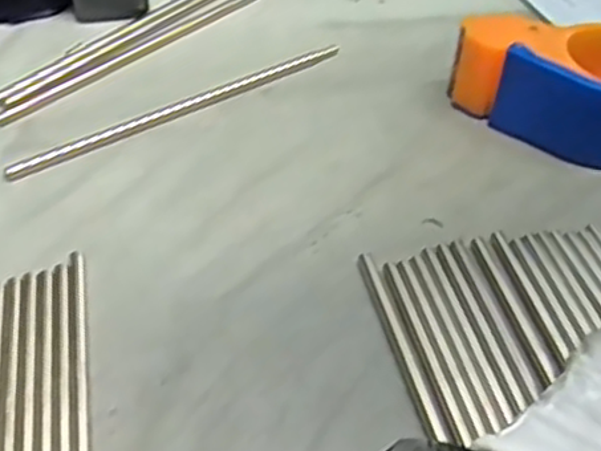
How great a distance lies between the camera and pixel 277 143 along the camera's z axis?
54.3cm

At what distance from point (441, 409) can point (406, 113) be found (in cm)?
23.8

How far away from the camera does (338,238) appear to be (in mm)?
488

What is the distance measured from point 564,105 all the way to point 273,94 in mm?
190

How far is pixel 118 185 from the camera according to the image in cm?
51.6

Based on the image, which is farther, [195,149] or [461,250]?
[195,149]

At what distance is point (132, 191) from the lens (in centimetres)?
51.1

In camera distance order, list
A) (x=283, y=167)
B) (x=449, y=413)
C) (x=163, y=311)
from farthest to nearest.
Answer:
(x=283, y=167) > (x=163, y=311) > (x=449, y=413)

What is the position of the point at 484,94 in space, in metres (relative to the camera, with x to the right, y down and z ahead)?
(0.119, -0.084, 0.549)

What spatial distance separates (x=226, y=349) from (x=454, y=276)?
0.131 meters

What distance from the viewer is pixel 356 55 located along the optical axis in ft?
2.027

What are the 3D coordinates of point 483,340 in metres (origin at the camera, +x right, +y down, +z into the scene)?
(0.095, 0.059, 0.439)

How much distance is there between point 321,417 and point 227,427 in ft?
0.147

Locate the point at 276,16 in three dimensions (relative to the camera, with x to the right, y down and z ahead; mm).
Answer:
(-17, -156, 648)

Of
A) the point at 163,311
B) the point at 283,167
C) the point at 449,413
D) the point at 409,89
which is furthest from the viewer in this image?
the point at 409,89

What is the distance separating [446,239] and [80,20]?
0.322 m

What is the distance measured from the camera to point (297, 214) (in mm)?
501

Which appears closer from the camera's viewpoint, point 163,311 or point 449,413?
point 449,413

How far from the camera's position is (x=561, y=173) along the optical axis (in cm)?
54.0

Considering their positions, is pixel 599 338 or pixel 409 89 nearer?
pixel 599 338

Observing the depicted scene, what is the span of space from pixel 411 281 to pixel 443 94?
17.7 cm

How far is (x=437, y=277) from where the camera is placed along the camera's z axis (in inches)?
18.40

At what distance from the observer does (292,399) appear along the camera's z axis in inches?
16.46
